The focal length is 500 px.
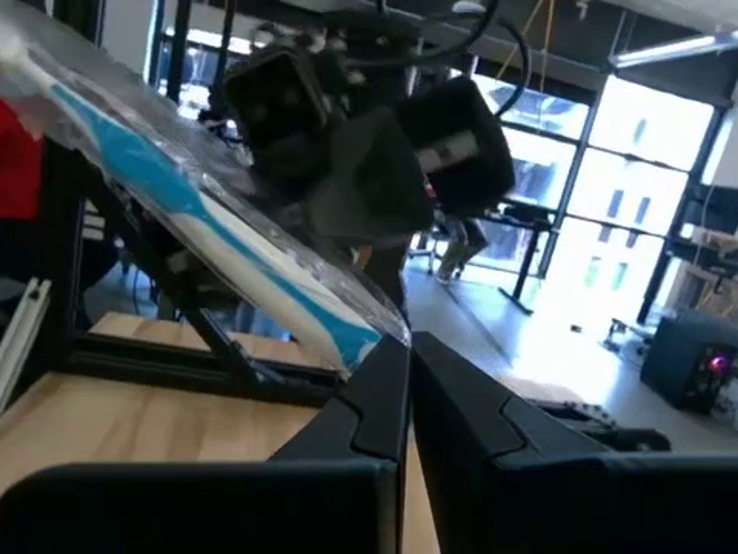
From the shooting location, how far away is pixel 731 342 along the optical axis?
9.746 feet

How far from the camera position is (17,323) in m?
0.50

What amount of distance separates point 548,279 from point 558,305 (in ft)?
0.99

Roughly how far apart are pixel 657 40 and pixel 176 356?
5045mm

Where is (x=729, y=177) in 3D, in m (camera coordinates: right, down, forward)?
(3.179, -0.874, 4.358)

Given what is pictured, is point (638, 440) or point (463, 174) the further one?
point (638, 440)

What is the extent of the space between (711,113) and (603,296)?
1.90m

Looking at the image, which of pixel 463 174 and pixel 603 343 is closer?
pixel 463 174

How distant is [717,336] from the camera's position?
298.3cm

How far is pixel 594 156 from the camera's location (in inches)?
180.16

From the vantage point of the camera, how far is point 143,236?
0.53 m

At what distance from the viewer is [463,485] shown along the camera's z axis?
0.234 ft

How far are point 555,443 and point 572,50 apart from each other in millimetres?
5015

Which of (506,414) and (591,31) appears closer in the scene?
(506,414)

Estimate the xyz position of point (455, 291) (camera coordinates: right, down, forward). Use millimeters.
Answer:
(758, 125, 4375)

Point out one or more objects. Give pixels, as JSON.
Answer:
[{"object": "toothbrush", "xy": [148, 165]}]

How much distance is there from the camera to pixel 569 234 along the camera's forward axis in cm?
473.1

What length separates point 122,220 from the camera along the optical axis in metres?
0.52
